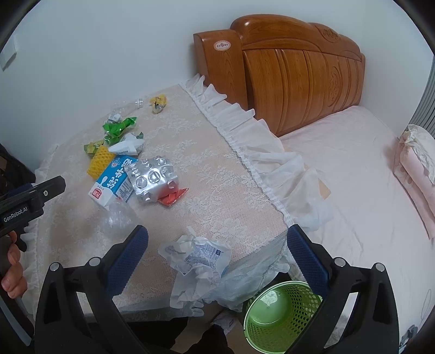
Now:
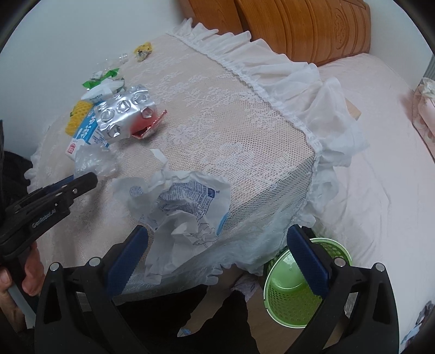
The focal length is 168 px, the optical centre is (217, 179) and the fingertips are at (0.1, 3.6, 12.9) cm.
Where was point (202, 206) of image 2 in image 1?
[212, 260]
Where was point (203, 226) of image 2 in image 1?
[215, 273]
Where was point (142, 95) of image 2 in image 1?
[168, 169]
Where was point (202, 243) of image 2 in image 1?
[214, 283]
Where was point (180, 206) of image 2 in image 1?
[200, 260]
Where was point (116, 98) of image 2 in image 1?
[146, 166]
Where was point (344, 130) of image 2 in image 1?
[312, 212]
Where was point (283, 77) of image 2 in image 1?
[275, 165]
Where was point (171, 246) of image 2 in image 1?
[195, 284]
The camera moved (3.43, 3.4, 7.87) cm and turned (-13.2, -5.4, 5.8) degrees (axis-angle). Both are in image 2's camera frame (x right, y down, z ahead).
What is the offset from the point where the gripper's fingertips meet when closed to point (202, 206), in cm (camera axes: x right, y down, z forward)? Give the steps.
In image 1: (212, 260)
Lens distortion: small
With the camera's turn undone = (212, 260) rotated by (13.2, 5.4, -5.8) degrees = (233, 216)
Parallax in x = 233 − 202 = 31 px
Pixels from centre = 233 − 217 = 16 px
Depth = (focal length × move right − pixels from centre × move ahead) ÷ parallax = (168 × 3.43 − 16 × 7.87) ÷ 31 = (576.24 − 125.92) ÷ 31 = 450.32 ÷ 31 = 14.5 cm
Right of the camera = (x − centre x) × depth ÷ focal length = (202 − 217) × 14.5 ÷ 168 = -1.3 cm
Down from the camera = (y − centre y) × depth ÷ focal length = (206 − 179) × 14.5 ÷ 168 = 2.3 cm
Offset = (right, down, depth) − fingertips = (-1.3, 2.3, 14.5) − (0.1, 3.6, 12.9) = (-1.4, -1.3, 1.6) cm
Is that point where the fingertips would close? no
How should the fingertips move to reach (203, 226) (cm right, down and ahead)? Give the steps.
In image 1: (215, 273)
Lens distortion: large, but it has little effect on this depth
With the camera's turn undone = (215, 273) rotated by (13.2, 5.4, -5.8) degrees = (237, 227)
Parallax in x = 237 − 203 = 34 px
Pixels from centre = 237 − 217 = 20 px
Depth = (focal length × move right − pixels from centre × move ahead) ÷ parallax = (168 × 3.43 − 20 × 7.87) ÷ 34 = (576.24 − 157.4) ÷ 34 = 418.84 ÷ 34 = 12.3 cm
Right of the camera = (x − centre x) × depth ÷ focal length = (203 − 217) × 12.3 ÷ 168 = -1.0 cm
Down from the camera = (y − centre y) × depth ÷ focal length = (226 − 179) × 12.3 ÷ 168 = 3.4 cm
Offset = (right, down, depth) − fingertips = (-1.0, 3.4, 12.3) − (0.1, 3.6, 12.9) = (-1.1, -0.2, -0.6) cm
Is that point where the fingertips would close? yes
